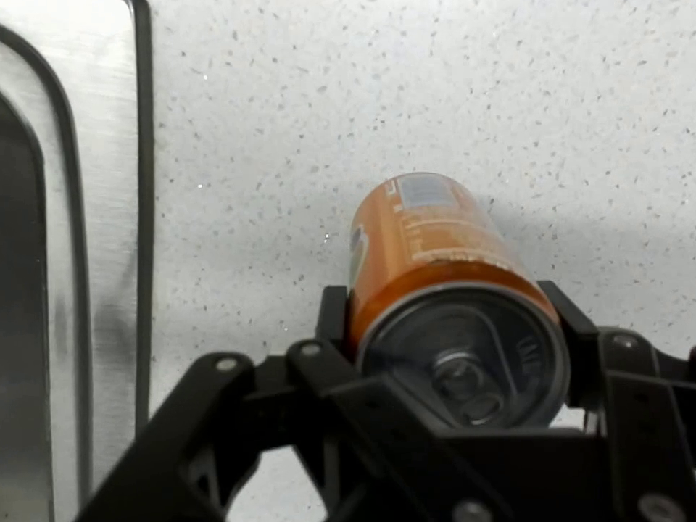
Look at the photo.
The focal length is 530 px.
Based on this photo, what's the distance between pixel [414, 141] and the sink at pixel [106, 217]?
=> 0.15 metres
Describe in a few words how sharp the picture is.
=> Slightly soft and blurry
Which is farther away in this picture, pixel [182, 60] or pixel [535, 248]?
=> pixel [535, 248]
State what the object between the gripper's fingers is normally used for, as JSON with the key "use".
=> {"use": "holding a drink"}
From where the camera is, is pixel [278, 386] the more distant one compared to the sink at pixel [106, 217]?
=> no
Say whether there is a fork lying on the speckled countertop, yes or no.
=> No, there isn't.
